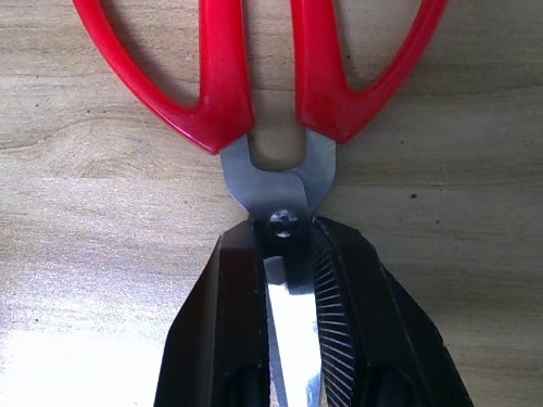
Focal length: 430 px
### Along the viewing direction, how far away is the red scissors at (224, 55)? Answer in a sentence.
The camera sees the red scissors at (224, 55) at a depth of 9.8 centimeters.

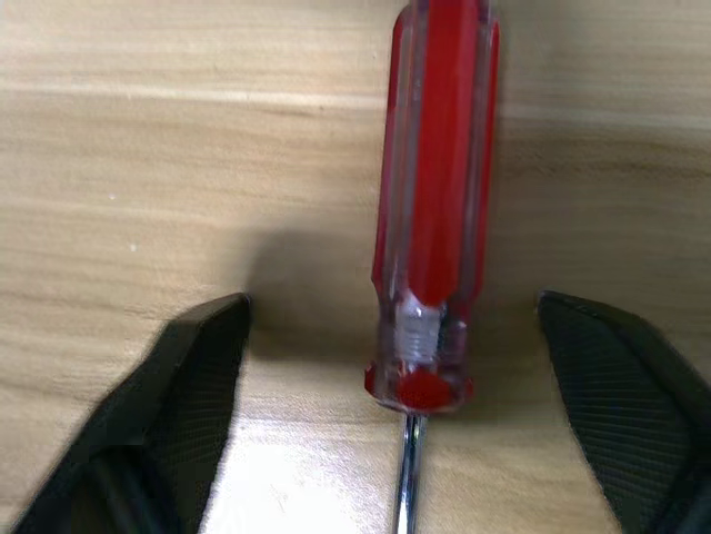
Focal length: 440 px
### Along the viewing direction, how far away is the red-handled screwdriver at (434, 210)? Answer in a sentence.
The camera sees the red-handled screwdriver at (434, 210) at a depth of 8.6 centimeters.

